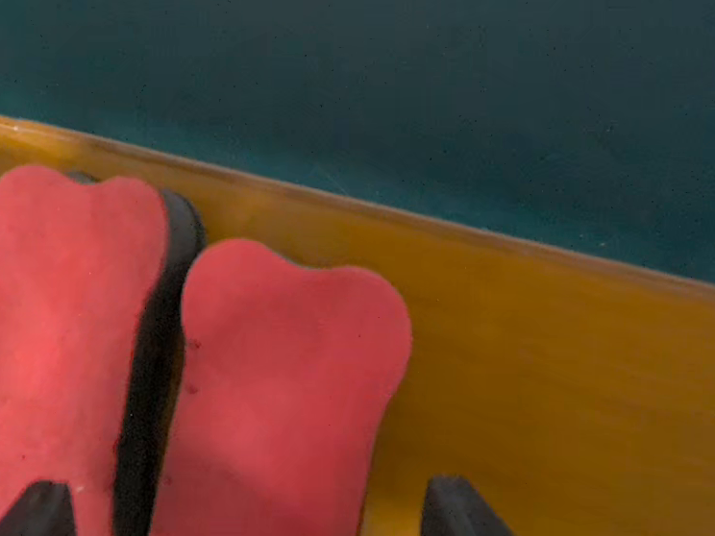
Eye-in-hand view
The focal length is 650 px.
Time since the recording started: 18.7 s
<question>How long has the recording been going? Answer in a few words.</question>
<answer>18.7 s</answer>
<question>Say which is more distant from the camera: the end red eraser at pixel <271, 426> or the spot at <355, 8>.</question>
<answer>the spot at <355, 8></answer>
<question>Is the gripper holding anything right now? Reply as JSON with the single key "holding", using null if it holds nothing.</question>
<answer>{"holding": null}</answer>
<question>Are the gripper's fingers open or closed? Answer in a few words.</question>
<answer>Open, fingers spread apart.</answer>
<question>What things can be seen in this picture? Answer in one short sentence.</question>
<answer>Two red bone-shaped erasers with dark sides, a brown wooden surface, a dark green surface and the tips of two dark gripper fingers.</answer>
